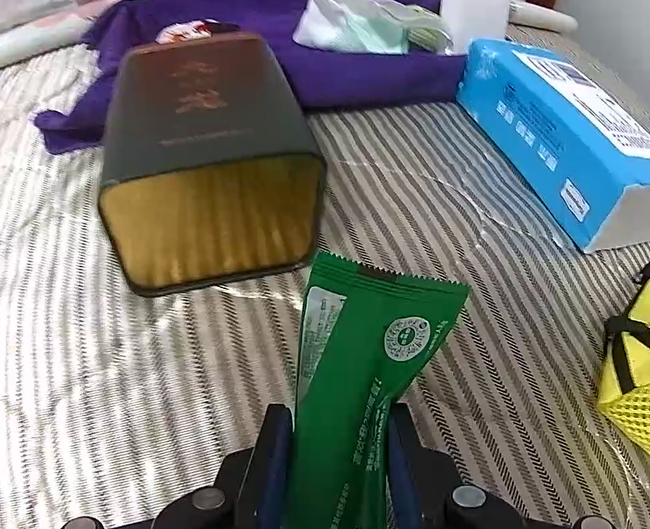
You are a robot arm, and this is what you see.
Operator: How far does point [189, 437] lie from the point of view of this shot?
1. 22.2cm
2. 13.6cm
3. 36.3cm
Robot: 2.
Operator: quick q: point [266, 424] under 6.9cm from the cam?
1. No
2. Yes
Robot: 1.
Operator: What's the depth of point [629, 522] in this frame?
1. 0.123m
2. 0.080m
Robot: 1.
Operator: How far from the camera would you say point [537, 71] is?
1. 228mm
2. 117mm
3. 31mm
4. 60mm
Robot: 1.
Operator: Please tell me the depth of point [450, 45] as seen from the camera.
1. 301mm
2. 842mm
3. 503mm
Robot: 1.
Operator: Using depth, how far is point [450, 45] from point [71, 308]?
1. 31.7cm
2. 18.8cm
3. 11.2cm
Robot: 1.
